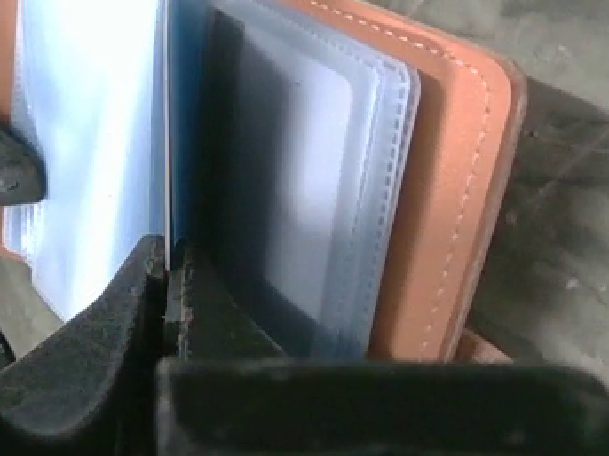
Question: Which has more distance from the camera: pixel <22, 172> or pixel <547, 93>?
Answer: pixel <22, 172>

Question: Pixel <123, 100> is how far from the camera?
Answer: 16.5 cm

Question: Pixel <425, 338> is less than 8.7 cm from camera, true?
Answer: no

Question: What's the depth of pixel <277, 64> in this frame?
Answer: 13.6 cm

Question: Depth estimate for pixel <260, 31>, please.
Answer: 13.9 cm

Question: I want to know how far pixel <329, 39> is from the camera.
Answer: 12.5 cm

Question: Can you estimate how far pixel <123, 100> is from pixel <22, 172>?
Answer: 5.0 cm

